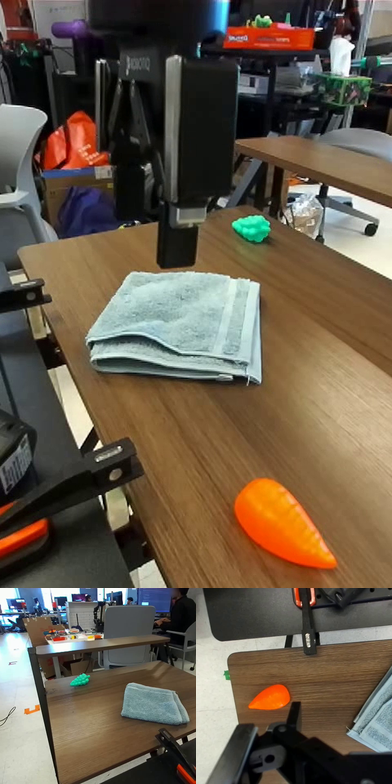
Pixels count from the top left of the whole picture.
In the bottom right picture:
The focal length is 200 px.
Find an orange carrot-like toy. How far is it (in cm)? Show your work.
Position in the image: (271, 697)
Endpoints: (249, 709), (288, 691)
Apparent size = √((288 - 249)² + (709 - 691)²) = 43 px
True size ≈ 7.2 cm
Distance from the camera = focal length × true size / apparent size = 200 × 7.2 / 43 = 33.5 cm
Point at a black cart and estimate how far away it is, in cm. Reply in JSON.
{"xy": [257, 617], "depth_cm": 34.8}
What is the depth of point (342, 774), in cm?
7.3
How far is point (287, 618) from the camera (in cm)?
34.4
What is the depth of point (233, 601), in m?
0.345
